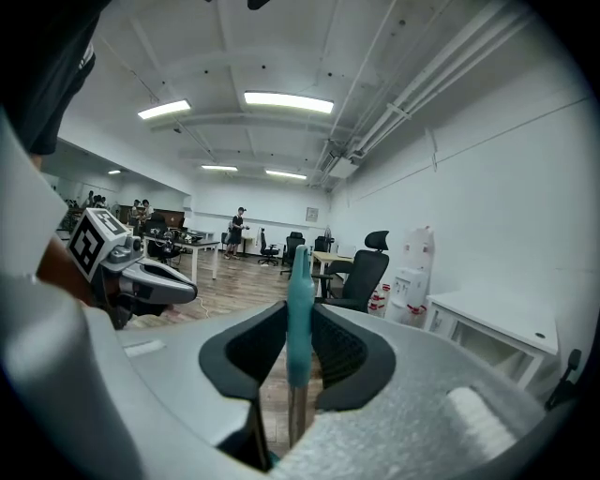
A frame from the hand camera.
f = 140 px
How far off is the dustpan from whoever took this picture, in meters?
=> I can't tell, because I don't see any dustpan.
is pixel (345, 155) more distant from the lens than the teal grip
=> yes
